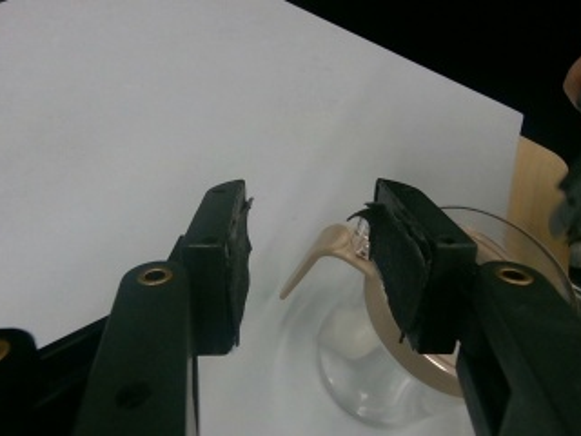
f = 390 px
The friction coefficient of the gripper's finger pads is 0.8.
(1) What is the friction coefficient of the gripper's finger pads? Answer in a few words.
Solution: It is 0.8.
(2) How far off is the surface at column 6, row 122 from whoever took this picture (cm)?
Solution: 27.7 cm
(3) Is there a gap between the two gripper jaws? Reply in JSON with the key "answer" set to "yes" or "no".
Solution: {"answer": "yes"}
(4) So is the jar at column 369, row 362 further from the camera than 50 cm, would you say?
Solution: no
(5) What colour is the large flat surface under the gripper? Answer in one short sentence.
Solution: The flat surface is white, looking slightly grey.
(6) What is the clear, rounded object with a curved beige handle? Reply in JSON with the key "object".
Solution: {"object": "jug"}
